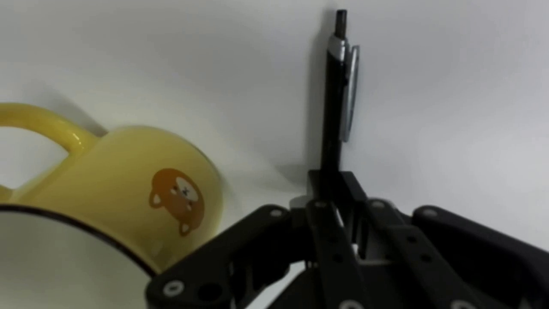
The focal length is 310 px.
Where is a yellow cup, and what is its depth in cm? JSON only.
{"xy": [129, 171], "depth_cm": 13.1}
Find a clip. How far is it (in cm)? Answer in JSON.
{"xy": [351, 94], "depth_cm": 15.3}
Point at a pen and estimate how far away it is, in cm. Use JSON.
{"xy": [334, 107], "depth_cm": 15.4}
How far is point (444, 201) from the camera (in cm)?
17.8
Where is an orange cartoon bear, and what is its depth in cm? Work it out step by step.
Location: (176, 199)
Endpoints: (154, 175), (201, 222)
Size in the image = sqrt((201 - 154)**2 + (222 - 175)**2) = 66 px
True size ~ 2.9 cm
Distance from the camera = focal length * true size / size in the image = 310 * 2.9 / 66 = 13.6 cm
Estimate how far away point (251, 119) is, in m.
0.168
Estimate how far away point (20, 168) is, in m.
0.201
